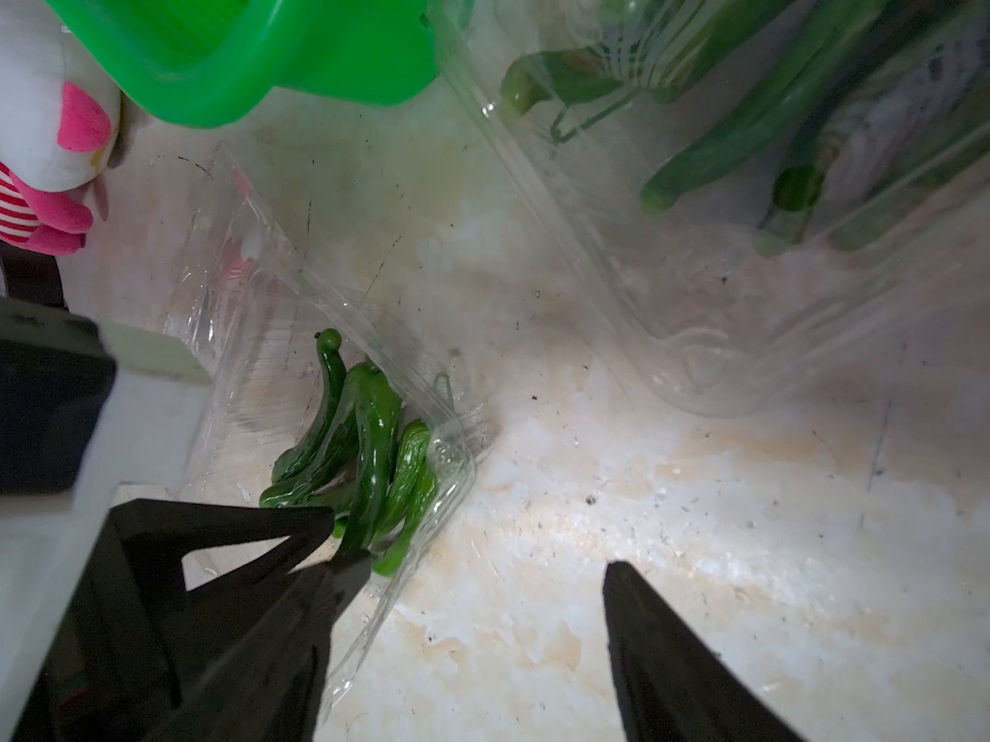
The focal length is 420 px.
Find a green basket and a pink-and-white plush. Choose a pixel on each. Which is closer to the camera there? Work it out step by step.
Green basket: at (210, 86), depth ≈ 11.7 cm
Pink-and-white plush: at (33, 143), depth ≈ 29.0 cm
Comparison: 11.7 < 29.0
Closer: green basket
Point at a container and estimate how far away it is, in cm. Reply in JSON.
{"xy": [763, 214], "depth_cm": 13.4}
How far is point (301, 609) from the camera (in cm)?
8.0
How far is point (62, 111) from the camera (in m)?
0.285
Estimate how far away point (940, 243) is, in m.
0.114
